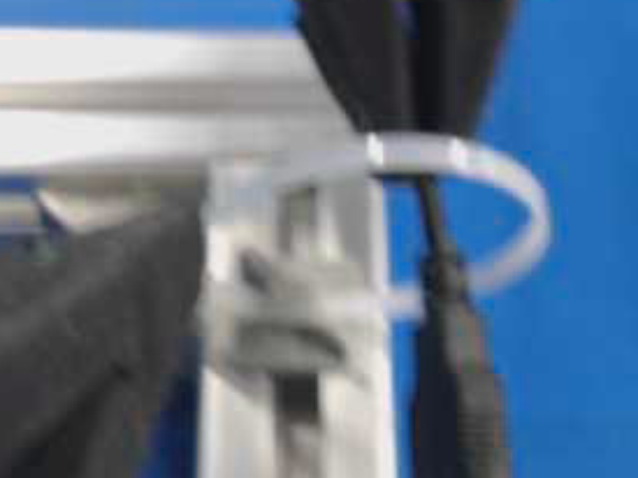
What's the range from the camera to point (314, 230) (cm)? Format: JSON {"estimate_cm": 24.8}
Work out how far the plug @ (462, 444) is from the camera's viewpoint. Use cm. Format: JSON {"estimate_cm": 18.8}
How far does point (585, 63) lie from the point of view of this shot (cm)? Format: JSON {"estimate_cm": 30.4}
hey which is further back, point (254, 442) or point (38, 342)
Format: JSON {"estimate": "point (254, 442)"}
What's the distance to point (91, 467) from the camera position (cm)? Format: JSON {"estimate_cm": 13.2}
